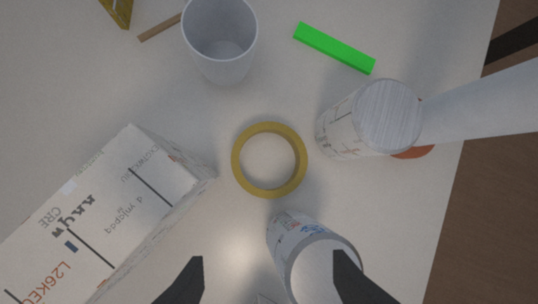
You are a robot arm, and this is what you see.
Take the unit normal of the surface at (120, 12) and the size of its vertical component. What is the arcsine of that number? about 0°
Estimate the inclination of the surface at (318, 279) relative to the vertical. about 90°
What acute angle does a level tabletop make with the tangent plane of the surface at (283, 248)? about 90°
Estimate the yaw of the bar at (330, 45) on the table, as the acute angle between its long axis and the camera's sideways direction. about 23°
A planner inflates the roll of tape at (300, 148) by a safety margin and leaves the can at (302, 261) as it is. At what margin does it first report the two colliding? about 21 millimetres
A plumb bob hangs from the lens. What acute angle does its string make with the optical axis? about 10°
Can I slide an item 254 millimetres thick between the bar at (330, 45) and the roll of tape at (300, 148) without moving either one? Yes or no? no
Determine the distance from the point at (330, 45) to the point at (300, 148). about 160 millimetres
